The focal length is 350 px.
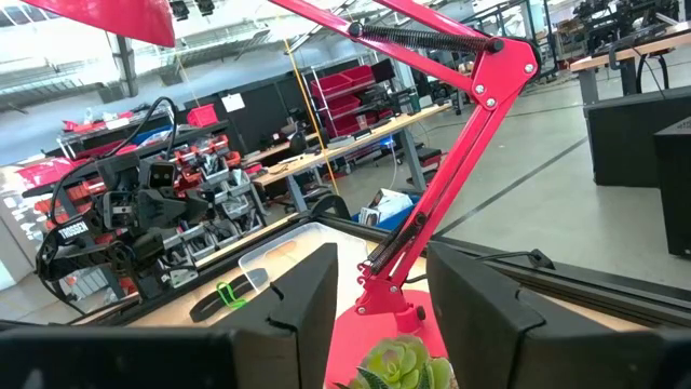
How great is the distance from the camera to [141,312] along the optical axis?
64.3cm

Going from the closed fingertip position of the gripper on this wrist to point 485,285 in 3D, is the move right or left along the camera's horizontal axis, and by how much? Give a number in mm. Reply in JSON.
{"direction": "right", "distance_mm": 19}

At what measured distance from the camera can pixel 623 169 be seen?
2.193 meters

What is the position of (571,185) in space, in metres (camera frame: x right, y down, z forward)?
(1.623, -0.079, 2.489)

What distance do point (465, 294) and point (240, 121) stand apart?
15.349ft

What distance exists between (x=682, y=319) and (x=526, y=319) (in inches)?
12.15

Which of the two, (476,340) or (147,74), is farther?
(147,74)

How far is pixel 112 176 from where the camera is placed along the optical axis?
59.2cm

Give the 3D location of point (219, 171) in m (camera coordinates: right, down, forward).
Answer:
(-0.804, -0.158, 2.199)

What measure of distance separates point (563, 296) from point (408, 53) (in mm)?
278

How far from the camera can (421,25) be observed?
10.33 inches

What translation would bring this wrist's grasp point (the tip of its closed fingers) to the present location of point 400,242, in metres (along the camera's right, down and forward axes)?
(0.036, 0.022, 0.195)

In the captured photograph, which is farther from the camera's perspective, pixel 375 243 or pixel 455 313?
pixel 375 243

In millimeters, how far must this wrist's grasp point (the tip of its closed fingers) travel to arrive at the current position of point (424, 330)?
253

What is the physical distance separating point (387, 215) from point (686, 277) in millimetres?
1504

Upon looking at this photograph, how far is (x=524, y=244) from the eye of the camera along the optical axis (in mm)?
2001

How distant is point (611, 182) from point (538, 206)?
48.7 centimetres

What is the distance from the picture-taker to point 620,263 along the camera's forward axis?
5.243 feet

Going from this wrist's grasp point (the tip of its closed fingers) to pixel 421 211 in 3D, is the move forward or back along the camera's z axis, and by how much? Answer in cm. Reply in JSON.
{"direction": "forward", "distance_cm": 18.6}

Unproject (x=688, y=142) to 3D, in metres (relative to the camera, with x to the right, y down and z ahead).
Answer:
(1.274, -0.202, 1.285)

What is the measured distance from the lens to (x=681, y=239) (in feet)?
4.752

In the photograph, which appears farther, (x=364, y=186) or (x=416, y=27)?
(x=364, y=186)

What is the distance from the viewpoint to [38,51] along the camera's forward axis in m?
3.929

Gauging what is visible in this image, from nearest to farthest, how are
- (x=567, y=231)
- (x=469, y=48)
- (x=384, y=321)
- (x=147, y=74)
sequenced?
(x=469, y=48), (x=384, y=321), (x=567, y=231), (x=147, y=74)

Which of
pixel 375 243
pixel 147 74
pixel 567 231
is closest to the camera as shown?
pixel 375 243

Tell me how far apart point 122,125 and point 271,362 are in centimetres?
416.9

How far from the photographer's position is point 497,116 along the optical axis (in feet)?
0.920
